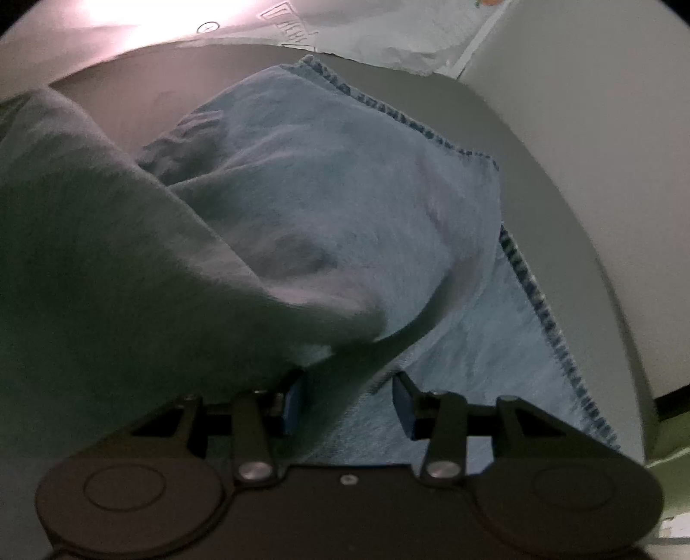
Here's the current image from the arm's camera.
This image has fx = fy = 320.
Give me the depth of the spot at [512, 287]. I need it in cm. 24cm.
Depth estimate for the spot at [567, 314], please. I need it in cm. Approximately 28cm.
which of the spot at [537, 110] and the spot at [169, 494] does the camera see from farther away Probably the spot at [537, 110].
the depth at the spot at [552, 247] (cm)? Somewhere near 32cm.
